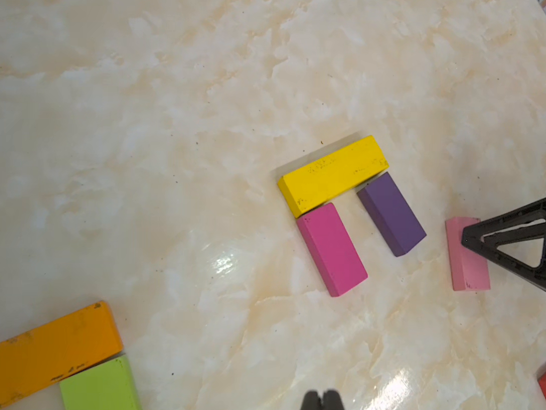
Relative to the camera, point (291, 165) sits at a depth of 26.6 cm.
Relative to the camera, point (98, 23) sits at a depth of 26.2 cm.
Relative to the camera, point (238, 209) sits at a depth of 24.7 cm.
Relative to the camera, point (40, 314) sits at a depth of 20.4 cm.
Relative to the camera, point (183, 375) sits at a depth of 20.9 cm.
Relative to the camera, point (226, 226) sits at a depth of 24.1 cm.
